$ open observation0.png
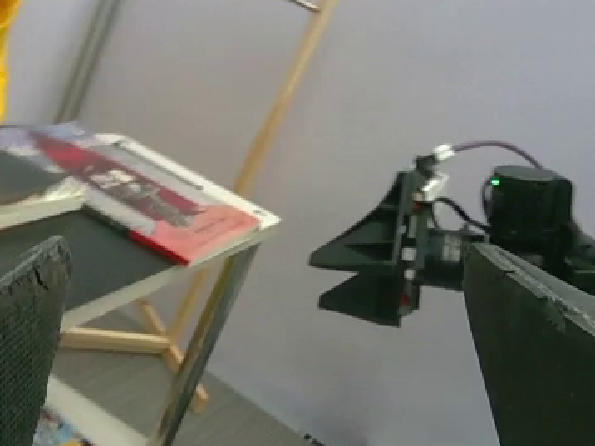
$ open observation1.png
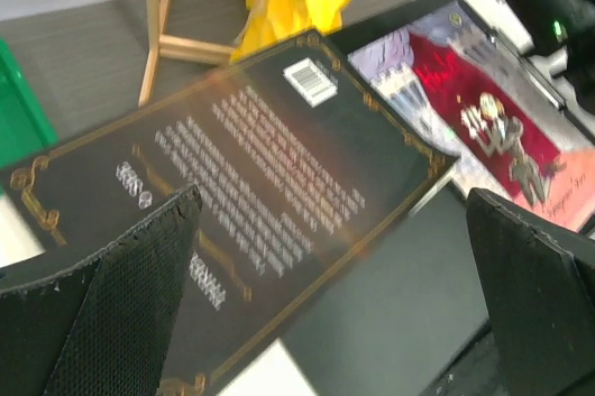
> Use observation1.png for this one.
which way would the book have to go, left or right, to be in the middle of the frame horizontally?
left
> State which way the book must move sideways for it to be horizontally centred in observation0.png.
right
